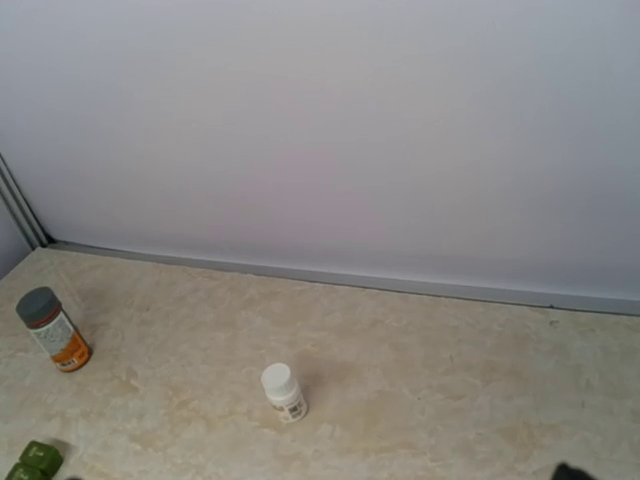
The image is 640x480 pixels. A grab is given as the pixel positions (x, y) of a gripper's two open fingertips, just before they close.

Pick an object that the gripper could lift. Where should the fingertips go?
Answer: [[259, 405], [309, 384]]

